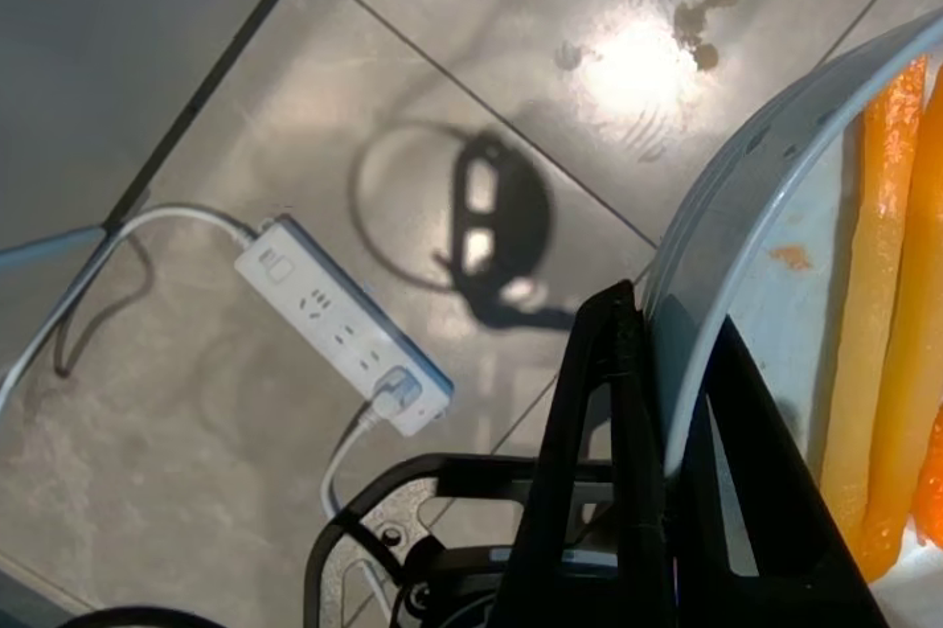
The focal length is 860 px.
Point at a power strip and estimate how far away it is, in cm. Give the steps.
Pixel: (285, 263)
Edge pixels: (258, 238), (437, 417)
Size in pixels = sqrt((437 - 258)^2 + (417 - 238)^2) = 253 px
Actual size ≈ 20.8 cm
Depth = focal length * actual size / size in pixels = 860 * 20.8 / 253 = 70.7 cm
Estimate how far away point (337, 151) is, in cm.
71.3
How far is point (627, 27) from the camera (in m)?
0.701
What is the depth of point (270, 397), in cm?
76.7
